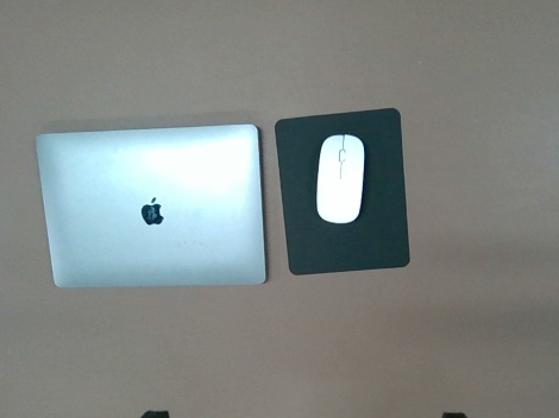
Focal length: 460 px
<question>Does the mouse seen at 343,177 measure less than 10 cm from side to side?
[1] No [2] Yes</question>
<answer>[2] Yes</answer>
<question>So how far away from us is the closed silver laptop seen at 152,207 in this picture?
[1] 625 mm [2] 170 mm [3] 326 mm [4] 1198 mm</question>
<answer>[1] 625 mm</answer>
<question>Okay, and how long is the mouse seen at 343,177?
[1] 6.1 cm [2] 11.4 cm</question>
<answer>[2] 11.4 cm</answer>
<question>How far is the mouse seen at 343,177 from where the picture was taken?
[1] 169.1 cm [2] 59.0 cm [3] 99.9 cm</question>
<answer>[2] 59.0 cm</answer>
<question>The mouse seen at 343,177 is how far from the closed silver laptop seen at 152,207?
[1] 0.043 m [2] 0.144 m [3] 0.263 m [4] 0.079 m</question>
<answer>[3] 0.263 m</answer>
